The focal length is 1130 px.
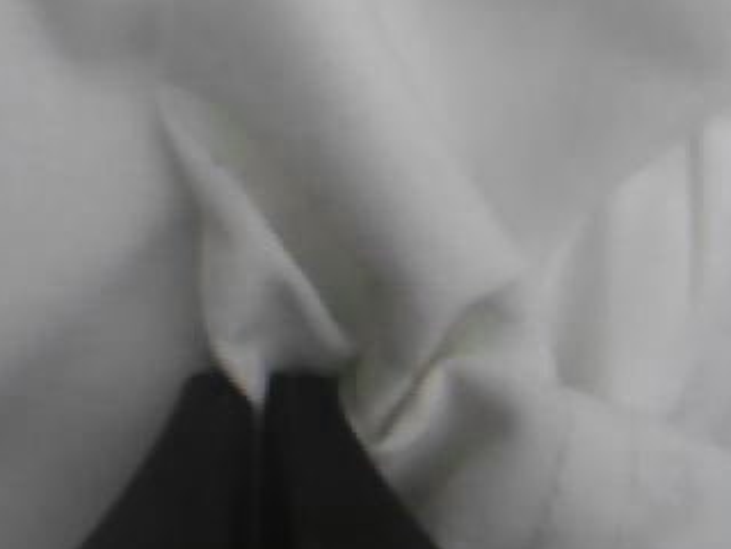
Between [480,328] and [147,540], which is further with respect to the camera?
[480,328]

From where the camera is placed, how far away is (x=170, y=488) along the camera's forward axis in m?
0.094

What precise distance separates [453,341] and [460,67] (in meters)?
0.029

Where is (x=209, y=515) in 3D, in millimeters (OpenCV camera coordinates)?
(-12, 19, 90)

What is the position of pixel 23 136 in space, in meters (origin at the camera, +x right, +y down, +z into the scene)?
(-0.035, -0.014, 0.113)

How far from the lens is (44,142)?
4.49 inches

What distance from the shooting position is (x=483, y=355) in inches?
4.83

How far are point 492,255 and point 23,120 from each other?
0.166 feet

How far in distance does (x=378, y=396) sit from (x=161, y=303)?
25 millimetres

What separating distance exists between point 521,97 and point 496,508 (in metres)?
0.043

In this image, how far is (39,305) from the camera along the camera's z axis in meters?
0.116

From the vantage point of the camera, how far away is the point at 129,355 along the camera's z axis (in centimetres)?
12.1

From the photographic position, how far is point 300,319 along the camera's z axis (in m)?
0.118

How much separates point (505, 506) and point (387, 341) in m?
0.020

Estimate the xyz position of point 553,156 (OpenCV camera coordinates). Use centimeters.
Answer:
(2.0, -1.3, 12.3)

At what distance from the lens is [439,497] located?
12.3cm

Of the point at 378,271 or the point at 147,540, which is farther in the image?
the point at 378,271

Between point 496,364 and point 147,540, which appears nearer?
point 147,540

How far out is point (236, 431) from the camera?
4.13 inches

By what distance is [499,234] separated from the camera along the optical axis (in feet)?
0.396

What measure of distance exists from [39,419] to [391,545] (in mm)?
49
